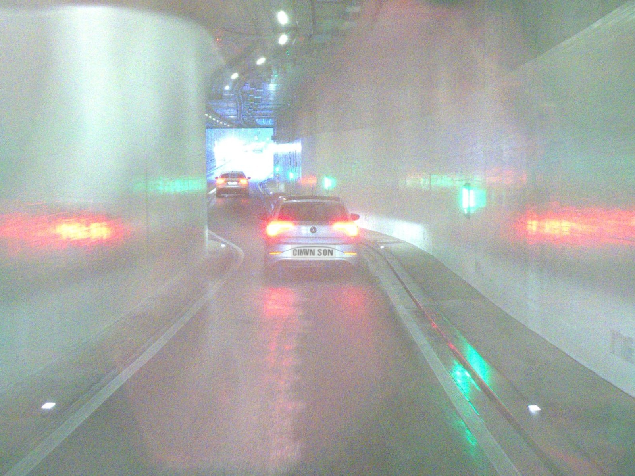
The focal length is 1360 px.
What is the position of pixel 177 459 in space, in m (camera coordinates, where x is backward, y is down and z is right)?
(-8.43, 1.36, -0.87)

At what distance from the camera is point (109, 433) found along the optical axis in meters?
9.26

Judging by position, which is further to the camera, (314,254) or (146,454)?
(314,254)

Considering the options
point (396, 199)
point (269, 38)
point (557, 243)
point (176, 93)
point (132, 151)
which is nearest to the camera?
point (557, 243)

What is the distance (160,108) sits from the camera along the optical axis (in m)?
19.8

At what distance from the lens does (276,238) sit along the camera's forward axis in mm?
23103

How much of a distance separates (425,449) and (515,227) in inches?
369

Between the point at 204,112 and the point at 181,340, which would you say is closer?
the point at 181,340

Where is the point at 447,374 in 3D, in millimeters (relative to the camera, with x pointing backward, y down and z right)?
(-12368, 1234, 1184)

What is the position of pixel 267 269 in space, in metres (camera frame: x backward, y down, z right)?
(-23.30, 0.54, -0.86)

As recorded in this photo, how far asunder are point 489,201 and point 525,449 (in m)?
11.8

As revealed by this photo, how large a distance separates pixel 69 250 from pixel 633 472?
6.62m

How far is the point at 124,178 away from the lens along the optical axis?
53.3 feet

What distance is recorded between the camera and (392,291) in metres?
22.8

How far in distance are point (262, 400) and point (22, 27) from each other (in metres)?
3.56

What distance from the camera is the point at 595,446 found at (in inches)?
341

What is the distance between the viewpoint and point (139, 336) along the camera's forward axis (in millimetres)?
15129

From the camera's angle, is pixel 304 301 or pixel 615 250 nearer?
pixel 615 250

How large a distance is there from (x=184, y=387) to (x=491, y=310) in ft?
23.9

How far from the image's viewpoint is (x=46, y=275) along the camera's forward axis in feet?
38.8

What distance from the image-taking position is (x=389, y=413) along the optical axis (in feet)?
33.7

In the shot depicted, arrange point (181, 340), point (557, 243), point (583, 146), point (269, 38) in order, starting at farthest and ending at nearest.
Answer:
point (269, 38) > point (181, 340) > point (557, 243) > point (583, 146)

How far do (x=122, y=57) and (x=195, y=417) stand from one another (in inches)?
287
